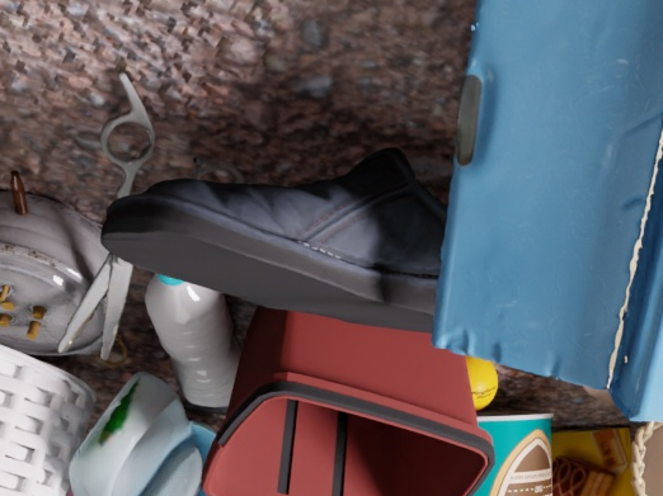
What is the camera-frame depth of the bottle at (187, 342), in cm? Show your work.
Edges: (164, 275), (222, 411)
Real size across the line of sight ≈ 8.8 cm
Size in the image = √((222 − 164)² + (411 − 275)²) = 148 px
Focal length ≈ 1170 px
Distance = focal length × real size ÷ size in the image = 1170 × 8.8 ÷ 148 = 69.6 cm
